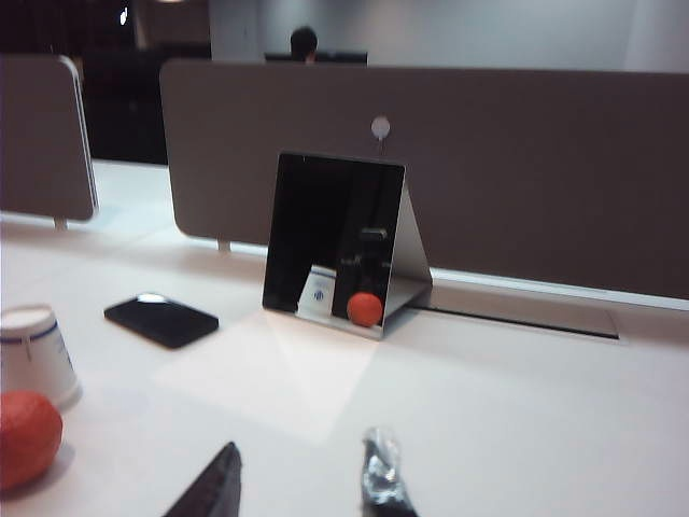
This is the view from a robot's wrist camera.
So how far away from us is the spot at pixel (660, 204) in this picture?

71.7 cm

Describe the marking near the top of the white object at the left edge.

A dark blue band runs around it just below the rim.

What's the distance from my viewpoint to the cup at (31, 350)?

47.5 cm

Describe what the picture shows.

A white desk with grey divider panels holds a black phone, a white cup-like object, a round red object and a dark reflective panel on a stand, with gripper tips at the bottom edge.

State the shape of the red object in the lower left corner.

Round, like a ball.

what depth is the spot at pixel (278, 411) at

51.1 cm

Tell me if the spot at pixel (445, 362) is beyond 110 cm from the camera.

no

